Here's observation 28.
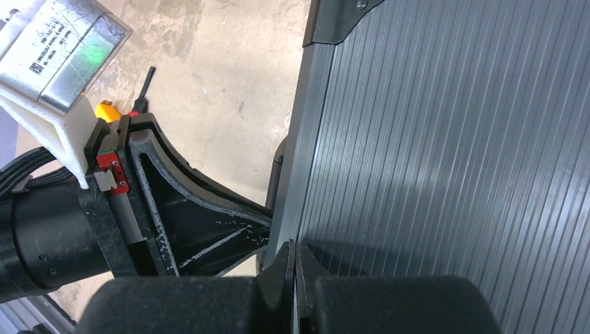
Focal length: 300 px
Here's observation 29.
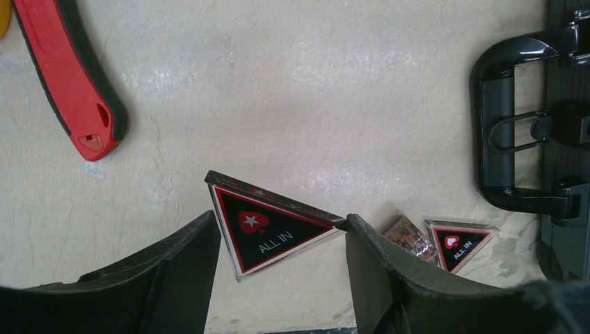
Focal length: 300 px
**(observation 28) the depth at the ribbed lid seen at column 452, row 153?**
Approx. 4.8 inches

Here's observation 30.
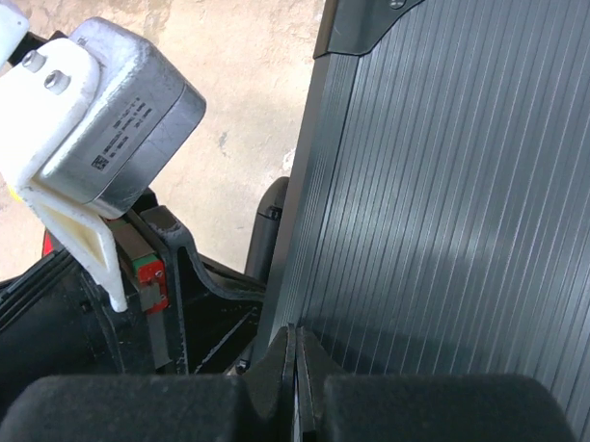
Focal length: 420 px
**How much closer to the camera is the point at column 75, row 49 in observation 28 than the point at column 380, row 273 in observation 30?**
1.3 inches

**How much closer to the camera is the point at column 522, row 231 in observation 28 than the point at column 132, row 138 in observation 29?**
4.6 inches

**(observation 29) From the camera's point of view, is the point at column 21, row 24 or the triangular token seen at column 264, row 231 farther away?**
The point at column 21, row 24

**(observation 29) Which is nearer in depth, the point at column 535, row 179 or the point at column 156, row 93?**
The point at column 156, row 93

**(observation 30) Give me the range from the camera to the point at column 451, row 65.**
Approx. 5.1 inches

